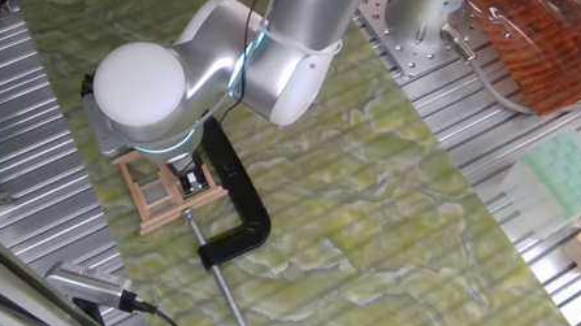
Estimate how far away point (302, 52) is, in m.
0.646
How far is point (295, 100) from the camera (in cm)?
66.6
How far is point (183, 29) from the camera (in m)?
0.663
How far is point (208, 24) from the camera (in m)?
0.670
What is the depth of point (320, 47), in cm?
64.5
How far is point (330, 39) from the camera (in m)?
0.645
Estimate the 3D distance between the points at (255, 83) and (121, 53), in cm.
14.9
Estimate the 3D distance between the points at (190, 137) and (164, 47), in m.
0.177
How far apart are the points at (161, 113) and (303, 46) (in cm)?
16.6
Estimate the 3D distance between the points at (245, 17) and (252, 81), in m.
0.076
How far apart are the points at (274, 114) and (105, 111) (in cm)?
18.5
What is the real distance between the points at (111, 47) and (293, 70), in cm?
19.1
